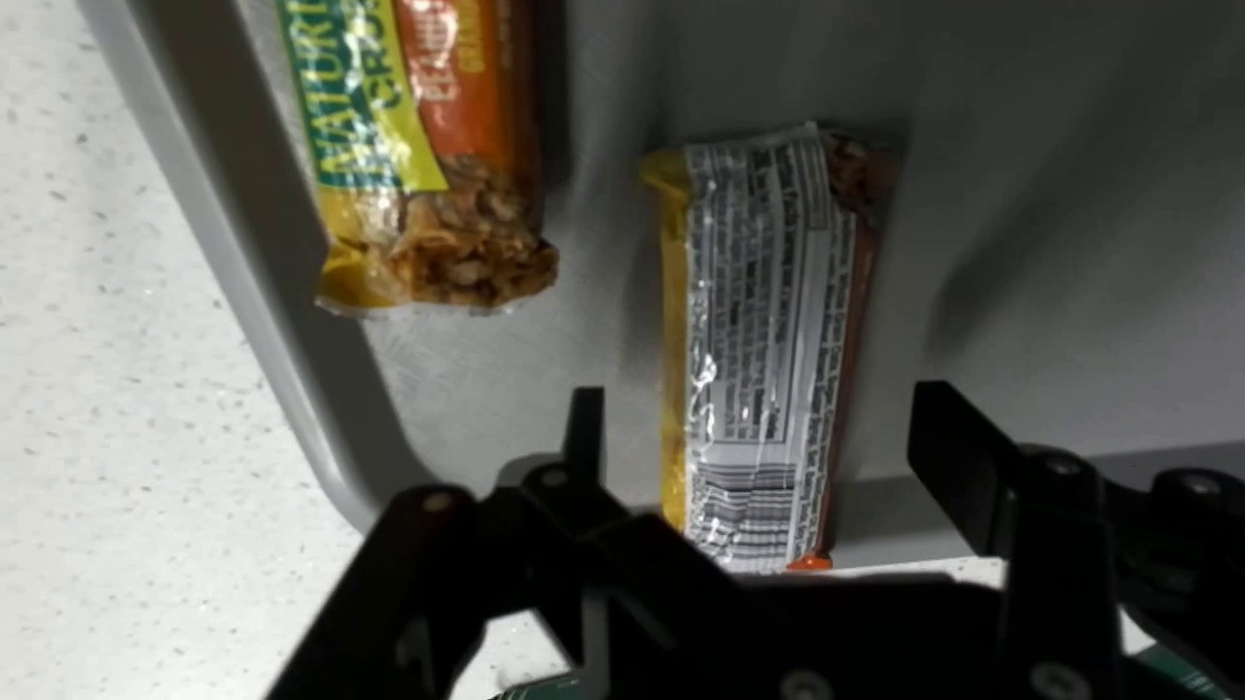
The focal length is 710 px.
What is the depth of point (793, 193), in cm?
14.0
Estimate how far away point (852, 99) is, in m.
0.151
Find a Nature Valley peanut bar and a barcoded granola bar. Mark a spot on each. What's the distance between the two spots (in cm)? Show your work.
Nature Valley peanut bar: pixel (419, 127), depth: about 12.6 cm
Barcoded granola bar: pixel (757, 335), depth: about 15.0 cm
Gap across the image: about 7.4 cm
Depth gap = 15.0 - 12.6 = 2.4 cm
Distance = sqrt(gap across the image^2 + depth gap^2) = sqrt(7.4^2 + 2.4^2) = 7.8 cm
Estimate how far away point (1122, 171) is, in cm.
16.1
